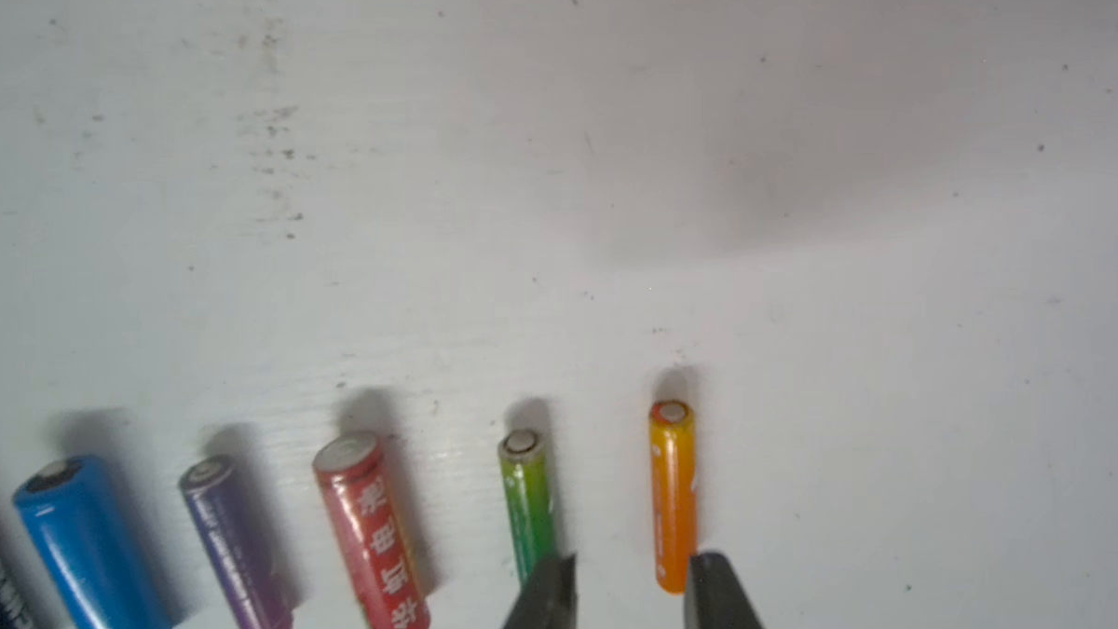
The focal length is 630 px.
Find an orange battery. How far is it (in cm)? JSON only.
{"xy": [673, 499], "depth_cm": 14.0}
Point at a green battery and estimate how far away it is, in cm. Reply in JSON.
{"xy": [528, 499], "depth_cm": 13.5}
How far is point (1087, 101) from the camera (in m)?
0.129
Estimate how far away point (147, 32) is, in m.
0.110
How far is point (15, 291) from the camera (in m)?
0.122
